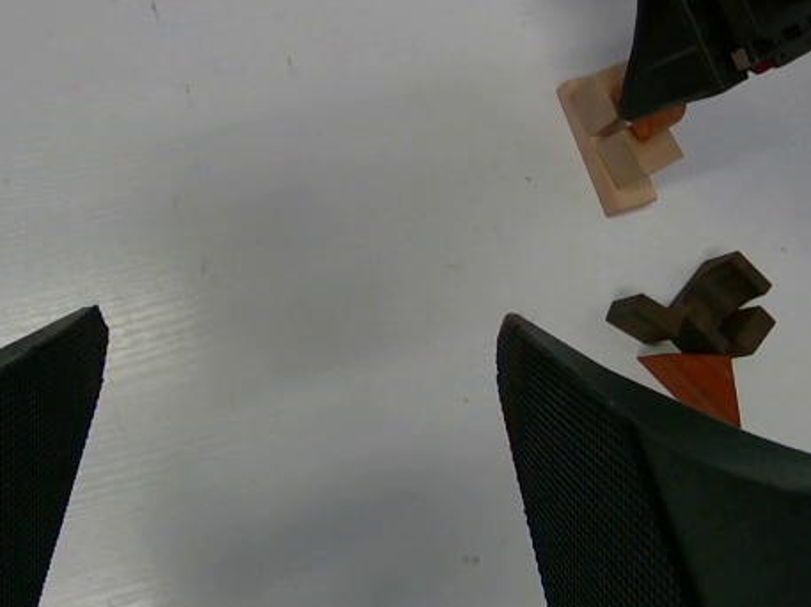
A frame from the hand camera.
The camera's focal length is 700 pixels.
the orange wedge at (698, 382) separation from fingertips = 0.33 metres.
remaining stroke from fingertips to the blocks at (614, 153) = 0.22 metres.
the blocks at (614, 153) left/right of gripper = Right.
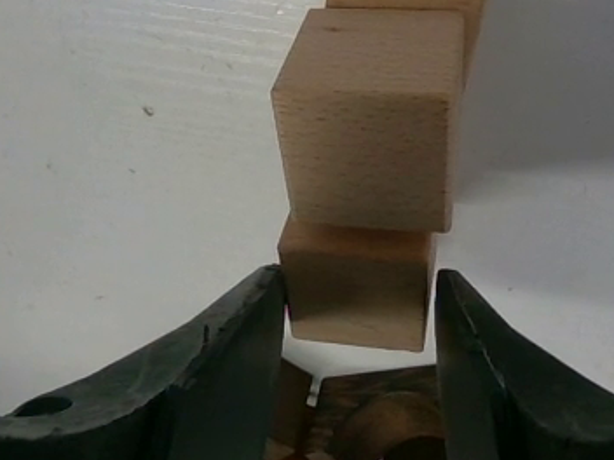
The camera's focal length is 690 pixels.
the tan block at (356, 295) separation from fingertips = 0.01 metres.
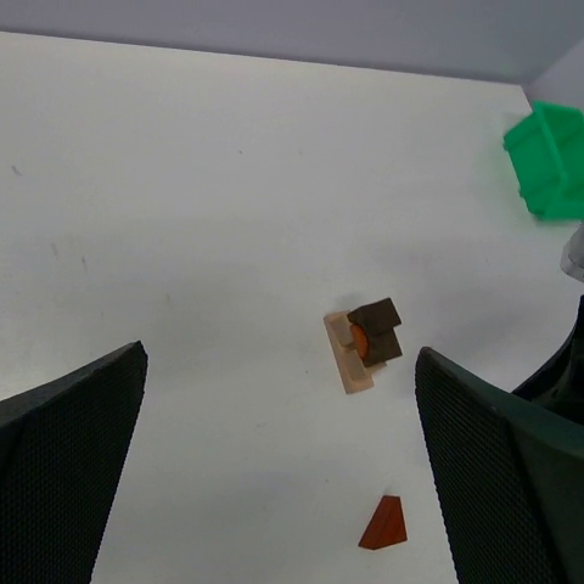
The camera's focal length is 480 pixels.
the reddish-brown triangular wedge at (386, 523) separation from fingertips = 0.39 metres.
